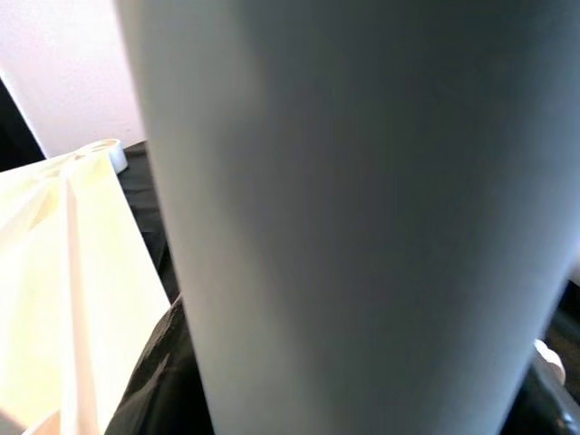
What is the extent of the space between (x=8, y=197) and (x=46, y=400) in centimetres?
29.0

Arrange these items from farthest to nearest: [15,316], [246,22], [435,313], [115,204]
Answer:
[115,204]
[15,316]
[246,22]
[435,313]

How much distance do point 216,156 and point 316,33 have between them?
0.167 feet

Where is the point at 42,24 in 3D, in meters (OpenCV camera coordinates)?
(-0.351, -0.266, 0.513)

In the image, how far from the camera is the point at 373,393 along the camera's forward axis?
0.228 feet

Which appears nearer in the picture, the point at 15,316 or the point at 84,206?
the point at 15,316

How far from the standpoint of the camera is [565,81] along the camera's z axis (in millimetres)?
57

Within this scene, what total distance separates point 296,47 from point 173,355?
5.8 centimetres

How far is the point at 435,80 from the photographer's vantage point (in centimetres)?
5.3

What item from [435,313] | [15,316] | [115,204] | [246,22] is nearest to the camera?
[435,313]

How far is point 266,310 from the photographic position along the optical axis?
0.06 metres

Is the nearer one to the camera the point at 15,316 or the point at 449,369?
the point at 449,369

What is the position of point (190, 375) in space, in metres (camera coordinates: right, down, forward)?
(-0.017, 0.028, 0.062)

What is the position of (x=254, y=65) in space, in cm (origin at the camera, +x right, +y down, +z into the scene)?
(-0.8, -3.2, 7.8)

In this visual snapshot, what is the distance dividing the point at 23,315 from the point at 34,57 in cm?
45.4

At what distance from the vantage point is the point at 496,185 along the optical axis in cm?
5.4

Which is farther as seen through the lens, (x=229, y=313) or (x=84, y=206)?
(x=84, y=206)

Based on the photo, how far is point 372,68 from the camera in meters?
0.06

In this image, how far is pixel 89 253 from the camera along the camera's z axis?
0.30 meters

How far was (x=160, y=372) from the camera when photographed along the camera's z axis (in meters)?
0.06

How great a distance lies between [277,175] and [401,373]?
0.04 meters

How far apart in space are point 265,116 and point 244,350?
46 millimetres

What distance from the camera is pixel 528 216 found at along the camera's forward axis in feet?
0.18
